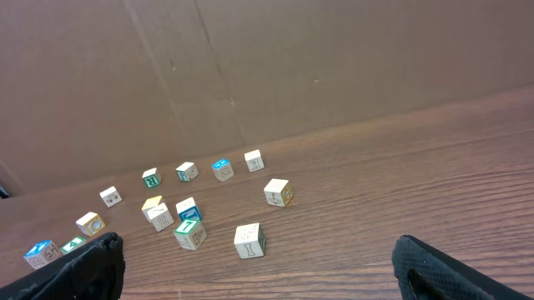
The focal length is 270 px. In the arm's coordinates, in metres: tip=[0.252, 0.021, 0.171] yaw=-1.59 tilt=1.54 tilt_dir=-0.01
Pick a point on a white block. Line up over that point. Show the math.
White block: pixel (249, 240)
Where the gripper would land: below the image
Offset right in the image ≈ -0.065 m
Offset up in the image ≈ 0.174 m
Image right, in the arm's axes = (cos(yaw), sin(yaw)) = (cos(-1.59), sin(-1.59)) = (-0.019, -1.000)
Image up, in the arm's axes = (-sin(yaw), cos(yaw)) = (1.000, -0.019)
Move = offset right * image right + offset up * image up = -0.065 * (-0.019, -1.000) + 0.174 * (1.000, -0.019) = (0.175, 0.062) m
Goal = tip + move = (0.252, 0.021) + (0.175, 0.062) = (0.427, 0.083) m
Length of the move = sqrt(0.175^2 + 0.062^2) = 0.186 m
Lined up before the move (within 0.02 m)? 0.186 >= 0.02, so no
